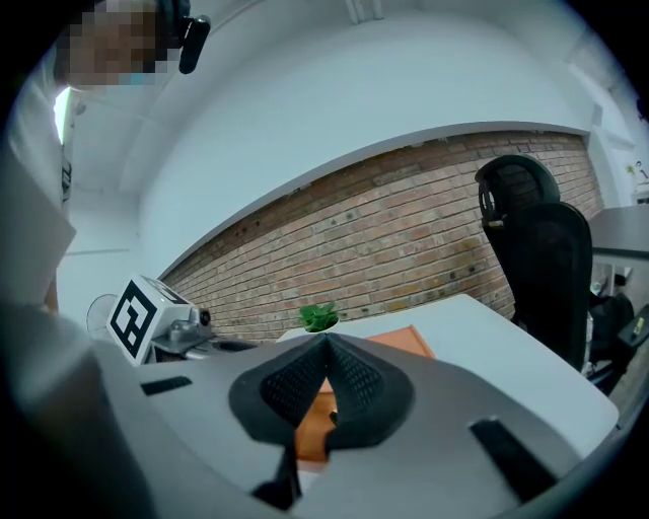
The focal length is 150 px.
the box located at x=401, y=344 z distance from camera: 27.8 centimetres.
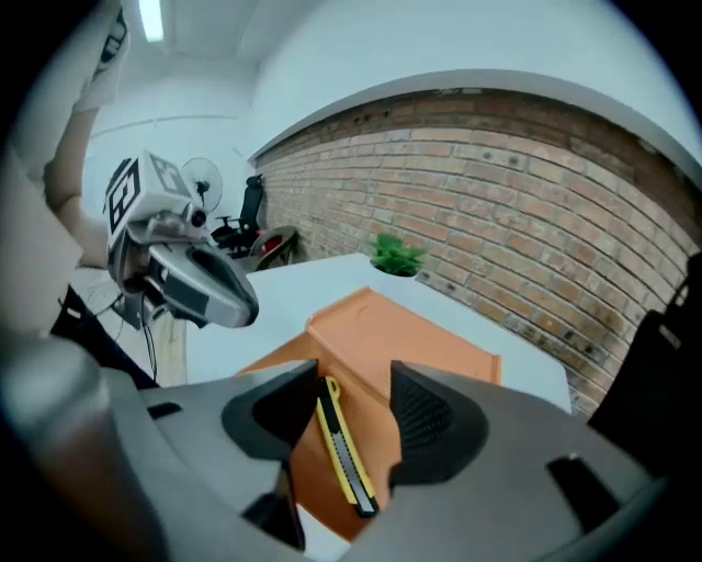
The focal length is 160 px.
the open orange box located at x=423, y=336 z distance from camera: 22.0 centimetres.
